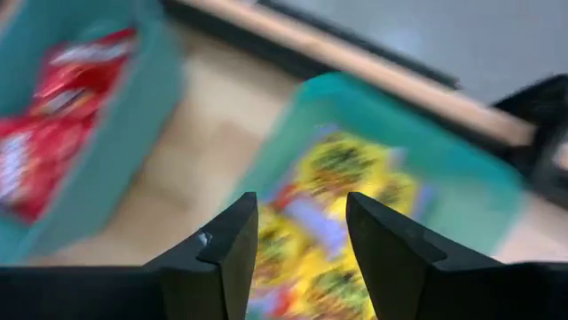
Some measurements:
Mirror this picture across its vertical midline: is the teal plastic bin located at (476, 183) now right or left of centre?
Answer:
left
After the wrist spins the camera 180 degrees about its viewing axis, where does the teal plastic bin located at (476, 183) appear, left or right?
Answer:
left
